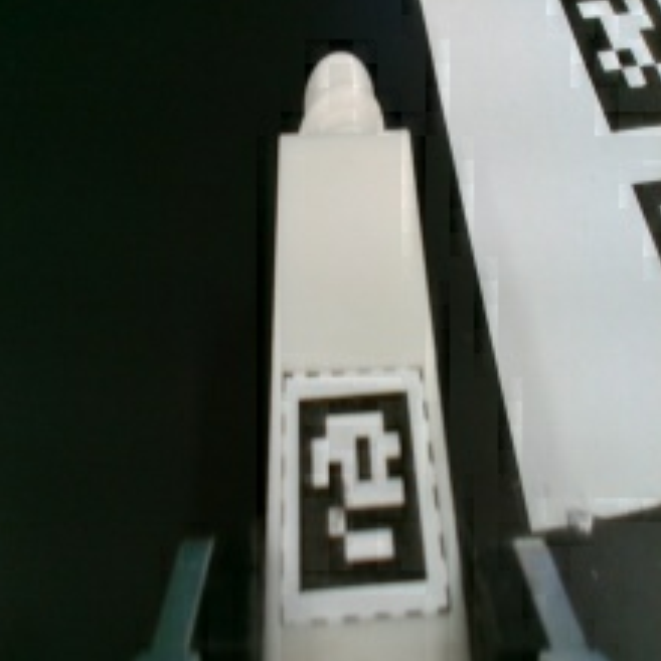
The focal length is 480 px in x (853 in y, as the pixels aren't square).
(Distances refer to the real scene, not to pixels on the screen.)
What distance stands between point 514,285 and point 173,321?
96mm

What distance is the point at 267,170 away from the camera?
15.5 centimetres

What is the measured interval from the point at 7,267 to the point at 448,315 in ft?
0.429

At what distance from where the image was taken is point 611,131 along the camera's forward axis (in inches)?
6.06

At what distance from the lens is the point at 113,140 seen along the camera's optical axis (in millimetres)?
164

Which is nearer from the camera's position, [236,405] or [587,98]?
[236,405]

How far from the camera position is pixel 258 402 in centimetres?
12.3

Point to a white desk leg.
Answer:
(354, 294)

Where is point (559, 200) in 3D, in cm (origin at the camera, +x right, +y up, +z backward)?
(6.9, 2.2, -14.4)

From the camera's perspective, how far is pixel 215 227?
5.77 inches

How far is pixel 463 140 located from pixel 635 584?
8.7 centimetres

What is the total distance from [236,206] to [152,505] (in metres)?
0.059

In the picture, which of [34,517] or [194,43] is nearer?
[34,517]

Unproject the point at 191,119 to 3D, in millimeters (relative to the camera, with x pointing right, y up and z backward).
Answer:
(-48, 41, -166)

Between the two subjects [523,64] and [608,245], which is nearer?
[608,245]

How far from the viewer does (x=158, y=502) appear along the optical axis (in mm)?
115

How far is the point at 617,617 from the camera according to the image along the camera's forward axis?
0.330ft

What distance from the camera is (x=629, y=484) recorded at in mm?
111
